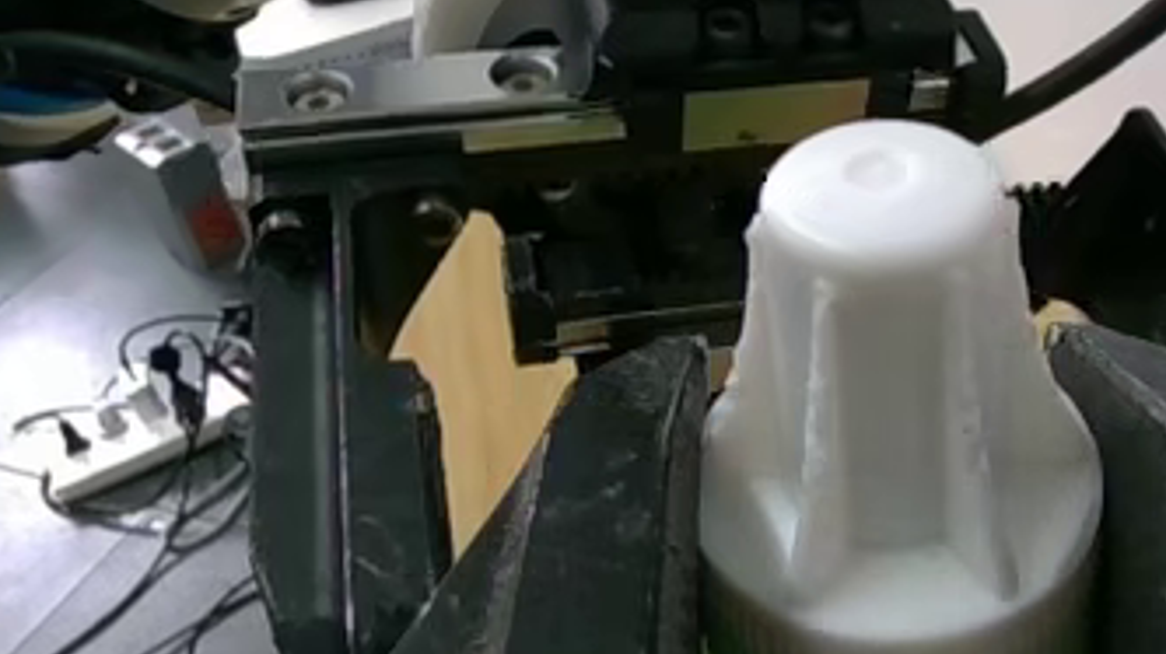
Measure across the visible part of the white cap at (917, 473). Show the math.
True size ≈ 2.4 cm
Endpoints: (705, 473), (1097, 473)
Apparent size = 1097 - 705 = 392 px
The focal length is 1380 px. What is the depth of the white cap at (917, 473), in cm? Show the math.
Depth = focal length * true size / apparent size = 1380 * 2.4 / 392 = 8.4 cm
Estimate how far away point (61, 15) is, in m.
0.235
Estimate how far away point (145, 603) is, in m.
1.203
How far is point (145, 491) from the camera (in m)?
1.311
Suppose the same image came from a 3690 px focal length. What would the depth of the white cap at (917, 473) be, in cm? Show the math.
Depth = focal length * true size / apparent size = 3690 * 2.4 / 392 = 22.6 cm
